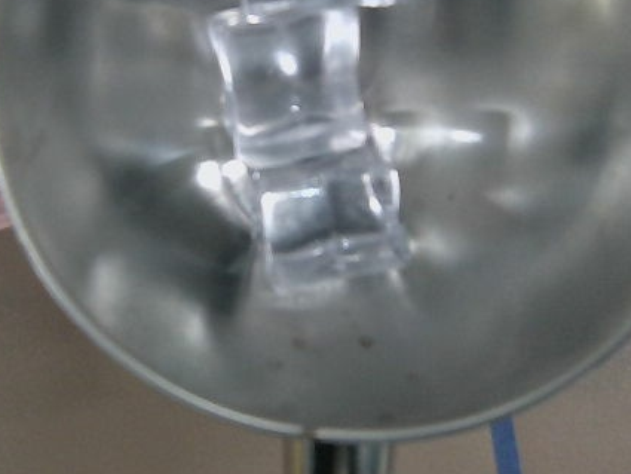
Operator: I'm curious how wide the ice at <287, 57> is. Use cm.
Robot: About 2.4 cm.
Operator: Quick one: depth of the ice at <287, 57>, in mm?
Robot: 123 mm from the camera.
